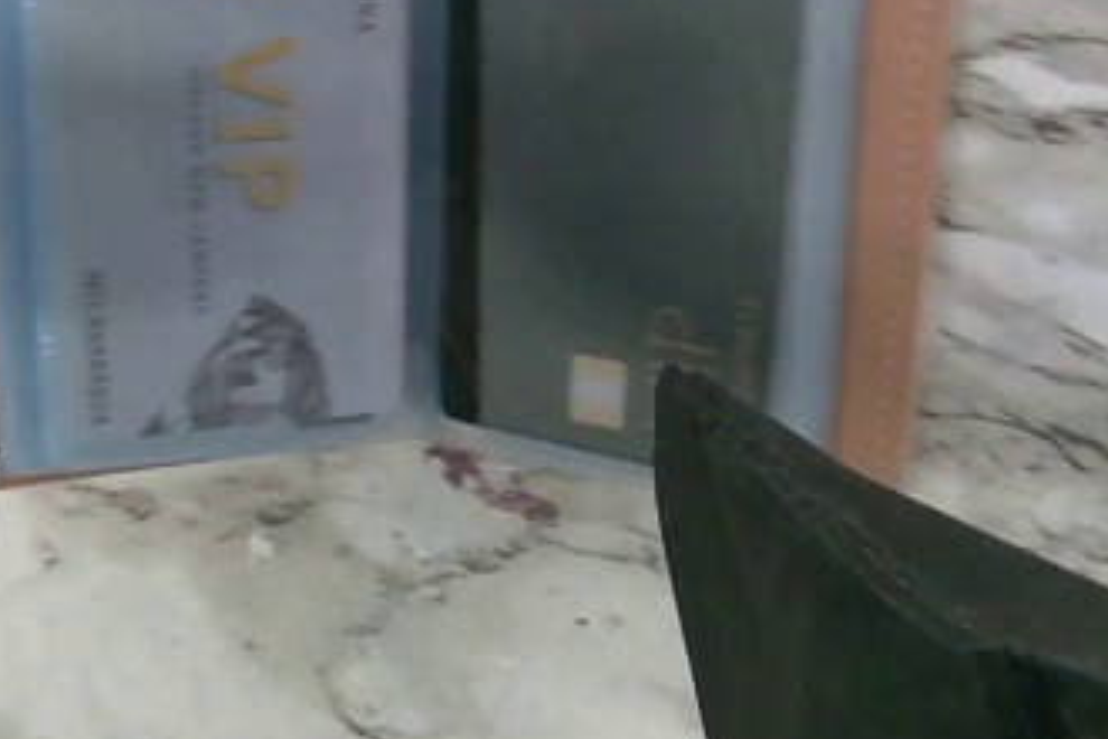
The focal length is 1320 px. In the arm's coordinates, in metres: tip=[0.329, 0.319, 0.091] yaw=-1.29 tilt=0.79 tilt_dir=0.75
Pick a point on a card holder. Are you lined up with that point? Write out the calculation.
Card holder: at (602, 223)
Going straight down, the gripper lands at: (500, 290)
Offset right in the picture ≈ 0.017 m
Offset up in the picture ≈ 0.011 m
Picture right, in the arm's axes = (cos(yaw), sin(yaw)) = (cos(-1.29), sin(-1.29)) = (0.277, -0.961)
Picture up, in the arm's axes = (-sin(yaw), cos(yaw)) = (0.961, 0.277)
Move = offset right × picture right + offset up × picture up = 0.017 × (0.277, -0.961) + 0.011 × (0.961, 0.277) = (0.015, -0.013) m
Target = tip + move = (0.329, 0.319) + (0.015, -0.013) = (0.344, 0.306) m
Length of the move = √(0.015² + (-0.013)²) = 0.01985 m
Lined up (within 0.02 m)? 0.01985 < 0.02, so yes
